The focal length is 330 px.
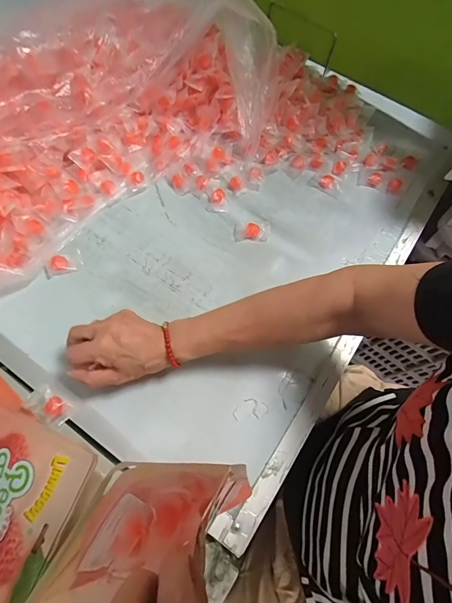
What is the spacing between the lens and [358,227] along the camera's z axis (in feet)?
1.726

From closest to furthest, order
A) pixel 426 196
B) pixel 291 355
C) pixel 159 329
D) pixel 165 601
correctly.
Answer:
1. pixel 165 601
2. pixel 159 329
3. pixel 291 355
4. pixel 426 196

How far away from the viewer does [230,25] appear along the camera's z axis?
0.526m

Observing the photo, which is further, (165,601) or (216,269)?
(216,269)

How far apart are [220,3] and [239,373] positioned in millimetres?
548

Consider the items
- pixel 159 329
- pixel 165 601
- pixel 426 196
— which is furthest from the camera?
pixel 426 196

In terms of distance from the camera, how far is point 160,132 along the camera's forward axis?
55.1 cm

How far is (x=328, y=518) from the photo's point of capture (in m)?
0.360

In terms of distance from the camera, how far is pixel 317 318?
0.329 m

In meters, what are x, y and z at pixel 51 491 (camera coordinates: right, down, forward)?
(-0.165, 0.179, 0.307)

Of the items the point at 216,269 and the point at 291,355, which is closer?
the point at 291,355

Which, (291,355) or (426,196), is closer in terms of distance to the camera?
(291,355)

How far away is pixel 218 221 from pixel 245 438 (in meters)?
0.316

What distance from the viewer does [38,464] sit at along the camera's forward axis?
1.035 ft

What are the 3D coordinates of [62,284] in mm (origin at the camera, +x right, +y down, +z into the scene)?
(-227, -24, 452)

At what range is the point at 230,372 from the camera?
0.418 m

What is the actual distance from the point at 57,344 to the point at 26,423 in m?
0.110

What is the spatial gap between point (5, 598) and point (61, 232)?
1.345 feet

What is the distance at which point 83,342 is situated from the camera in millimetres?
353

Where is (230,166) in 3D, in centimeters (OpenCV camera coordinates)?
(0.8, -22.4, 54.1)

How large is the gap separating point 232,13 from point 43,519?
27.70 inches

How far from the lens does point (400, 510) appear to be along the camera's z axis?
0.821 ft

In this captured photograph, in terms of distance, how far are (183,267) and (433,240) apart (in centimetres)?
47.4
